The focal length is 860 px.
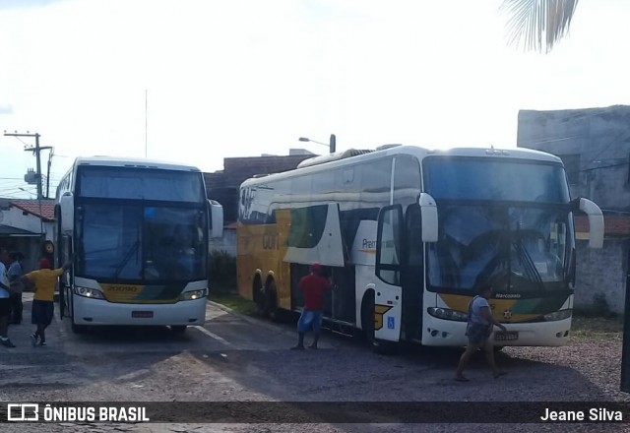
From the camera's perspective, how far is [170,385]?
495 inches

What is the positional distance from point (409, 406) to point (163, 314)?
25.1ft

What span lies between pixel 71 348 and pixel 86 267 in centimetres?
165

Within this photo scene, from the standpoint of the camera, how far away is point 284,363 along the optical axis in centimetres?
1485

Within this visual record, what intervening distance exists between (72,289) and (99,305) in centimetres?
88

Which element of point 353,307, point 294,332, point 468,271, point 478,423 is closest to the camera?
point 478,423

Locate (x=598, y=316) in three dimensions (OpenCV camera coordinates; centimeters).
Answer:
(793, 280, 2422)

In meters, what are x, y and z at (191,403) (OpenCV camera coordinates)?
(-1.58, 2.40, 11.08)

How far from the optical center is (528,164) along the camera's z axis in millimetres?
14594

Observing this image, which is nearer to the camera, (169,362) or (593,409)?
(593,409)

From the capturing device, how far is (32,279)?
53.6ft

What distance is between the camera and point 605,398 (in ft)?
36.3

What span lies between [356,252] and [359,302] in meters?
0.98

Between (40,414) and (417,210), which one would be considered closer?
(40,414)

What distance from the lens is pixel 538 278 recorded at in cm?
1405

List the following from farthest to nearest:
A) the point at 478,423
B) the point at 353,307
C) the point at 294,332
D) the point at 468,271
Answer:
the point at 294,332 → the point at 353,307 → the point at 468,271 → the point at 478,423

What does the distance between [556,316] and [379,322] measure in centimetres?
307

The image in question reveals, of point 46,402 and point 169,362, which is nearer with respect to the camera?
point 46,402

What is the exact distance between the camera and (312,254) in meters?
18.7

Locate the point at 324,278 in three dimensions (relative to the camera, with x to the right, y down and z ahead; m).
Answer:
(0.18, 1.23, 17.02)

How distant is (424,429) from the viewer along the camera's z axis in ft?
31.7

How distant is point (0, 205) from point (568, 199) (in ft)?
145

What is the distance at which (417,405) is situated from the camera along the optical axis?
10992 mm
